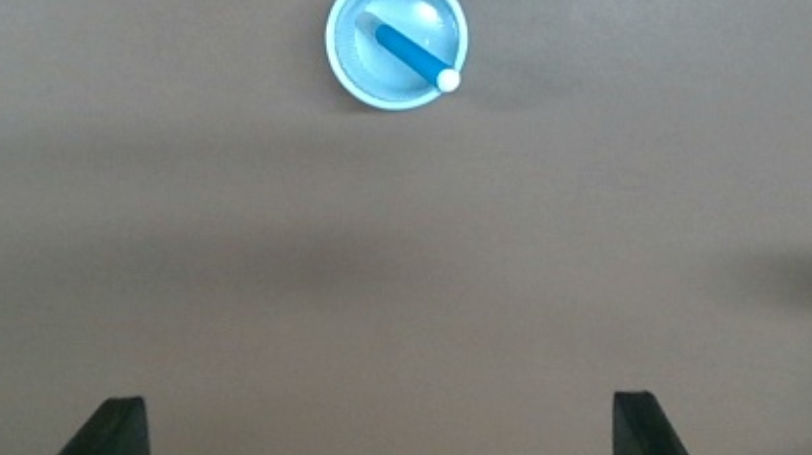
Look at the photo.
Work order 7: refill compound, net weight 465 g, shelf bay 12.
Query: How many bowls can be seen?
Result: Just one.
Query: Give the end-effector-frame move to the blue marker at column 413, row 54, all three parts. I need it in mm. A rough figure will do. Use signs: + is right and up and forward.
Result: (1, 64, 362)
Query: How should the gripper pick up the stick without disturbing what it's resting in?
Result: Pinch it gently across its middle and lift it straight up.
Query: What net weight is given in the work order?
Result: The net weight given is 465 g.
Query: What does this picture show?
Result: A blue, pen-like stick with a white end rests in a small light blue bowl on a plain greyish-brown surface, with two dark gripper tips at the bottom edge.
